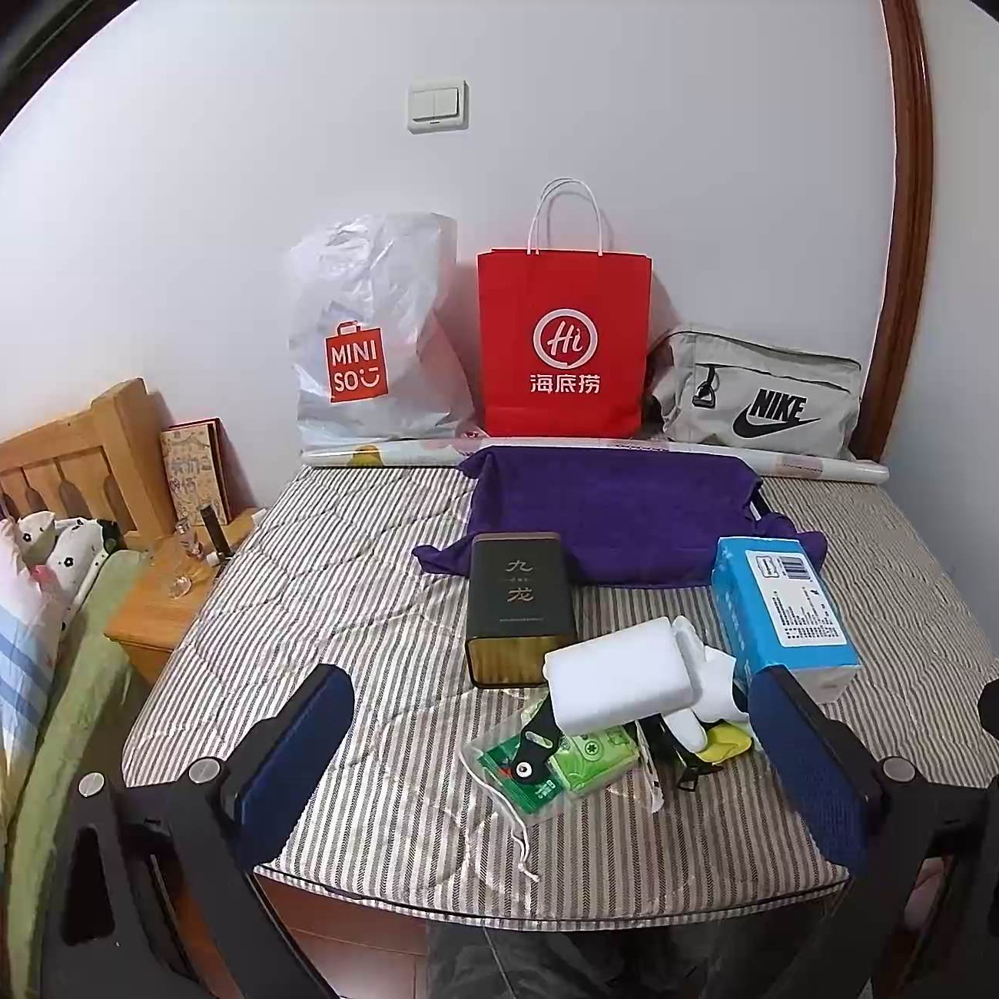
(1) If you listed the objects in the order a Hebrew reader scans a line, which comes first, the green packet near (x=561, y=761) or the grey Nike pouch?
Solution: the grey Nike pouch
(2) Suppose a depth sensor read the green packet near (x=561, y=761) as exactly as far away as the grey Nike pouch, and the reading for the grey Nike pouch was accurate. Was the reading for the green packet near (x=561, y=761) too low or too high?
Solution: too high
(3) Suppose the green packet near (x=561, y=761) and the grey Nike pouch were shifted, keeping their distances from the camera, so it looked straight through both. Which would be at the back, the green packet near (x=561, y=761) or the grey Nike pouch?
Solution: the grey Nike pouch
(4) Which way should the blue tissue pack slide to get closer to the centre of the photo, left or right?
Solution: left
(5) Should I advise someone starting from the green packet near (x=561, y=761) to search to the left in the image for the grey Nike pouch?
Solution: no
